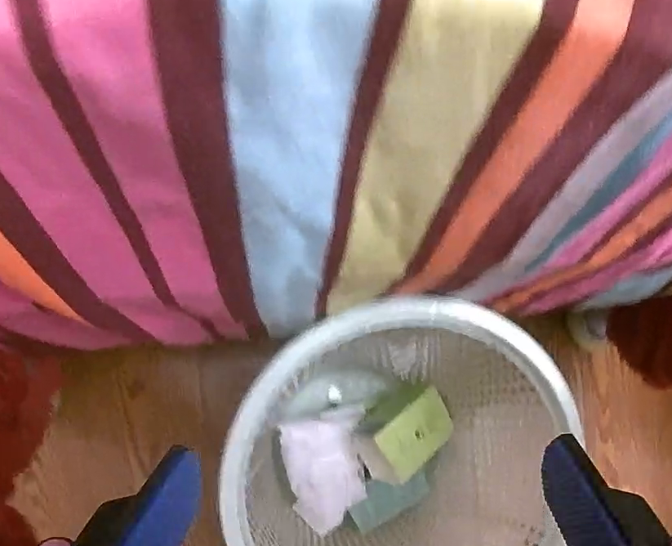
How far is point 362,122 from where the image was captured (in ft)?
0.404

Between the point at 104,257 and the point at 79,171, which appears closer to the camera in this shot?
the point at 79,171

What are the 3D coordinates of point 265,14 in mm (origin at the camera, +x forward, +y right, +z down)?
(88, -14, -50)

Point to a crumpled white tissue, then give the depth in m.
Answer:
(321,469), 0.427 m

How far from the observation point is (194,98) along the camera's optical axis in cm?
10.4

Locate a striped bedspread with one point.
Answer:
(290, 61)

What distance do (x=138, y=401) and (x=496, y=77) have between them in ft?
1.546

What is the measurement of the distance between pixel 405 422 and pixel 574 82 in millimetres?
373

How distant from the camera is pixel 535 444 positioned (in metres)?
0.345

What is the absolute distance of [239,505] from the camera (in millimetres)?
270

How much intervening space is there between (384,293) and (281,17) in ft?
0.655

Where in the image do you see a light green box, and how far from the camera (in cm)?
(416, 433), 44.0 cm

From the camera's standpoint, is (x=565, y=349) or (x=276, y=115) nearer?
(x=276, y=115)

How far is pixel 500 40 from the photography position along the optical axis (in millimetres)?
100

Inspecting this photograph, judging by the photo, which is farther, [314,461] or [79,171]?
[314,461]

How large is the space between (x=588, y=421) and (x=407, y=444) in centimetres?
28.7

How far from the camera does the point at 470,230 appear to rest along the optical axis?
0.626 ft

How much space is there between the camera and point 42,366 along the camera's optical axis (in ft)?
1.039

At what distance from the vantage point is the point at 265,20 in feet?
0.292

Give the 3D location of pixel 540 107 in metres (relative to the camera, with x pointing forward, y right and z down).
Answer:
(0.122, 0.054, -0.046)
